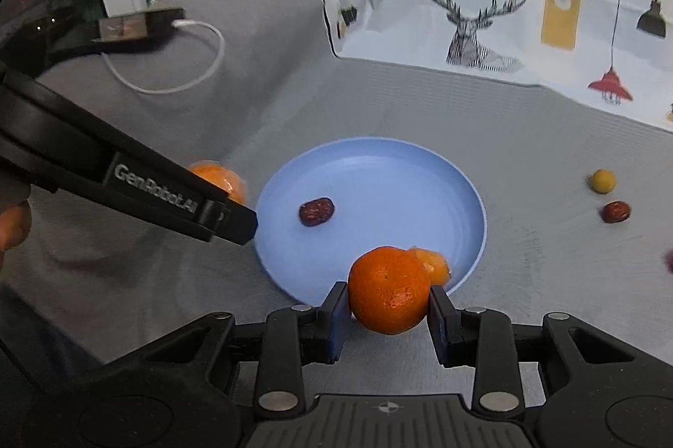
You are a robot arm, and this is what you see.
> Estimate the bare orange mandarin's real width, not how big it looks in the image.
2.9 cm.
